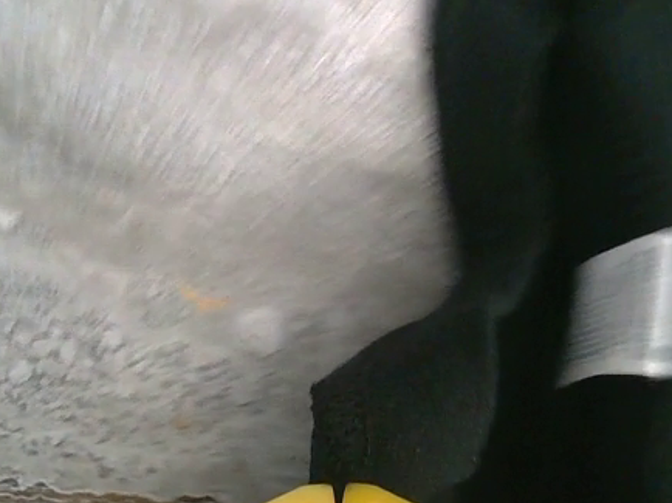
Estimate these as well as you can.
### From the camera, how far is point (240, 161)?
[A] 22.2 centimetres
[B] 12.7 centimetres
[B] 12.7 centimetres

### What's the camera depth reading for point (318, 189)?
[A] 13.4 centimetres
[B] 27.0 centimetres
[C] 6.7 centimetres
[A] 13.4 centimetres

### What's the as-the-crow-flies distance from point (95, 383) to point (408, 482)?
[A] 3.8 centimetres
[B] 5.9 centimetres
[B] 5.9 centimetres

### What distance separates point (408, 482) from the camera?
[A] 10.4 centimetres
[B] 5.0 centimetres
[A] 10.4 centimetres

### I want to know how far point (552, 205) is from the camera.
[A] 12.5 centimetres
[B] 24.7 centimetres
[A] 12.5 centimetres

